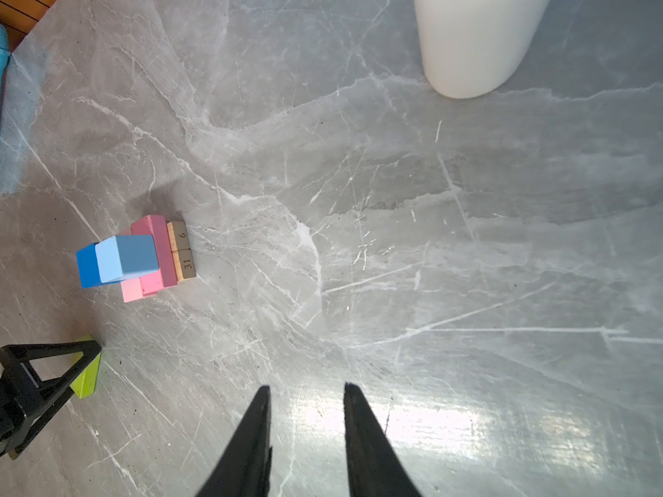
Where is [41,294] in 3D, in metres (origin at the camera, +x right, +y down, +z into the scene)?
(-0.410, 0.061, 0.361)

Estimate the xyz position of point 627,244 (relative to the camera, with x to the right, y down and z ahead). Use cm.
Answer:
(13.8, -0.2, 14.3)

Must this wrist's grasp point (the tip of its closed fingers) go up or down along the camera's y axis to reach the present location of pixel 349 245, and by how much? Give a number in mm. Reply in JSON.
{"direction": "up", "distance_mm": 50}

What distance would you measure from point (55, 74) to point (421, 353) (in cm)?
50.7

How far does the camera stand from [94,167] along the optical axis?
0.978 ft

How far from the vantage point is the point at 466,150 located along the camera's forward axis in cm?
16.4

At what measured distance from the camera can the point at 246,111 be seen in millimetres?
217

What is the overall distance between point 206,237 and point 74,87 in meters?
0.270

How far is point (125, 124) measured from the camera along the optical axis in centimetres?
27.4

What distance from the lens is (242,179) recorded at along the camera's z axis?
0.222 metres

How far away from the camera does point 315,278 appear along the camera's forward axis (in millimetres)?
203

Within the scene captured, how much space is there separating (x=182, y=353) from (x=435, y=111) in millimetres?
282

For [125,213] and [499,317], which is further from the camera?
[125,213]

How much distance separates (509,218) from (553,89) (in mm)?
62

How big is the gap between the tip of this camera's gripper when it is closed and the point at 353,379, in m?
0.111

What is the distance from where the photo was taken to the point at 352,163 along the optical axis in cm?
18.8

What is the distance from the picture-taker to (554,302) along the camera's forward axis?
0.507 feet

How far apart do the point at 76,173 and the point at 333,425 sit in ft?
1.279

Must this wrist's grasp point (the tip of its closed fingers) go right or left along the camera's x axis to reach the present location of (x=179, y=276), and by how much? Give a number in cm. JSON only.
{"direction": "left", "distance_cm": 12.5}

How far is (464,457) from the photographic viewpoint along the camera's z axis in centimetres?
17.5

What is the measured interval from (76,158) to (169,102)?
0.172m

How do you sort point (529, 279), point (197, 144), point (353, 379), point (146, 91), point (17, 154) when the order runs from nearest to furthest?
point (529, 279), point (353, 379), point (197, 144), point (146, 91), point (17, 154)

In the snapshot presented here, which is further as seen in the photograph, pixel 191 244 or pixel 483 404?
pixel 191 244

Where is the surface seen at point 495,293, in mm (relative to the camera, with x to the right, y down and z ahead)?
(90, 23, 164)

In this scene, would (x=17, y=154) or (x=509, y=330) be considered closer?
(x=509, y=330)

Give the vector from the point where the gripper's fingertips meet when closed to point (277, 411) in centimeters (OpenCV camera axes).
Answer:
(-3.5, 7.3, 12.8)

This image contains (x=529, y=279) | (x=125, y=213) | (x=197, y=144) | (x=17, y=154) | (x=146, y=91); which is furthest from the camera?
(x=17, y=154)
